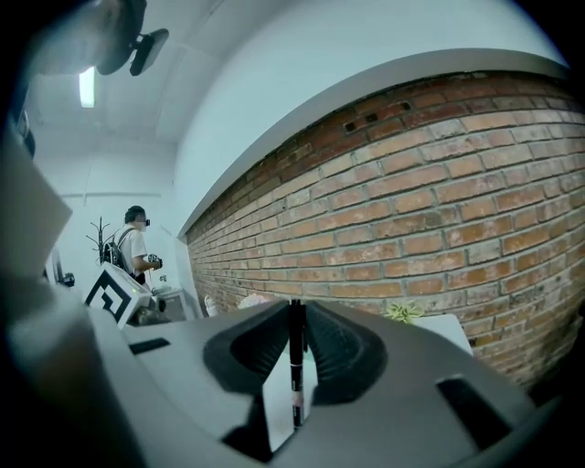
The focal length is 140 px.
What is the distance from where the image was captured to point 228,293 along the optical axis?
3.084ft

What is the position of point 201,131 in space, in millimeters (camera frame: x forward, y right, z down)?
(838, -782, -831)

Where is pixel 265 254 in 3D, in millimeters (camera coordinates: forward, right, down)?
(647, -153, 103)

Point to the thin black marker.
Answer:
(294, 376)

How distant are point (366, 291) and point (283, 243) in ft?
1.169

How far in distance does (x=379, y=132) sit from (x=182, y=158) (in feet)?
6.648

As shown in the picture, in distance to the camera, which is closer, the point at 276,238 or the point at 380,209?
the point at 380,209

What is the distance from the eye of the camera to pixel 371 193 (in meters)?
0.365

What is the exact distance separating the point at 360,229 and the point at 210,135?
3.375 feet

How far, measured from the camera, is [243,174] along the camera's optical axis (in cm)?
65.9

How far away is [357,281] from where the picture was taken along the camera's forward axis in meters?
0.402

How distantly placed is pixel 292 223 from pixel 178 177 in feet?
6.098

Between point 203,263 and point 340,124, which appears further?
point 203,263

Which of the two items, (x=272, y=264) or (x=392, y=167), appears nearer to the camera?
(x=392, y=167)

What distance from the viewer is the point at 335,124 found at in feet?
1.328

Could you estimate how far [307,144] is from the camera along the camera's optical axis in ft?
1.564

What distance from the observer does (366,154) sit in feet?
1.184

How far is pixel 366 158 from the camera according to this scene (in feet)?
1.186
